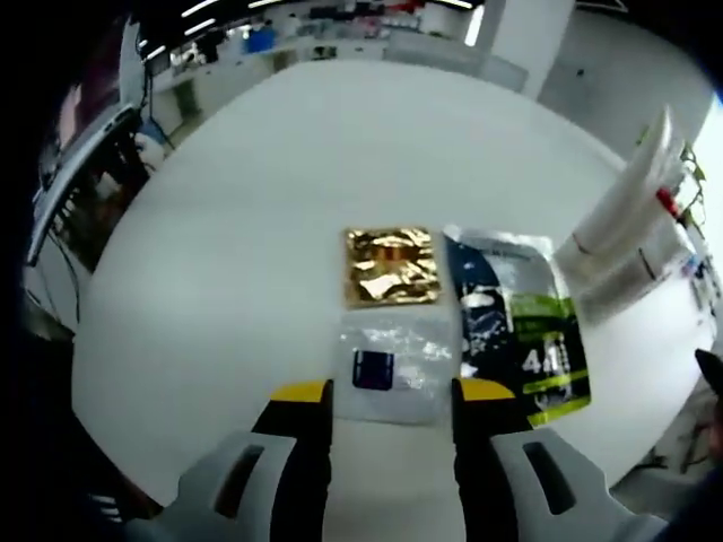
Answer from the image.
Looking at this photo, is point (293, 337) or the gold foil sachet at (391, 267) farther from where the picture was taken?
gold foil sachet at (391, 267)
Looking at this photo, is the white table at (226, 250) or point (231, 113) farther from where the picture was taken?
point (231, 113)
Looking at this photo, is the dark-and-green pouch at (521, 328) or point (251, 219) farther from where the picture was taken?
point (251, 219)
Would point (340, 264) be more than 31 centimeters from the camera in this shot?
No
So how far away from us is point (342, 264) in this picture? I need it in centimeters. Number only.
16.2
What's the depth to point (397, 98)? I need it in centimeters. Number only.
35.2
